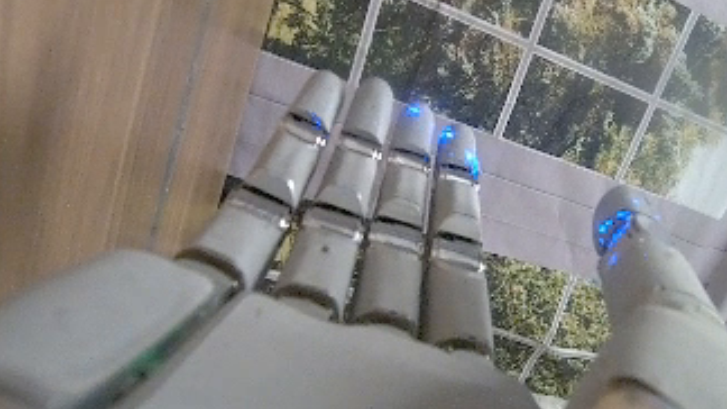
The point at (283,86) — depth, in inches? 24.9
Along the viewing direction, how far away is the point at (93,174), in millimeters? 269
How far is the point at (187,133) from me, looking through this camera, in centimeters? 41.2
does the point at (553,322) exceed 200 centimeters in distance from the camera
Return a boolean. False
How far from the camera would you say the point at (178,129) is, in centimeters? 38.6
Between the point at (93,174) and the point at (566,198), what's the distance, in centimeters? 58.8
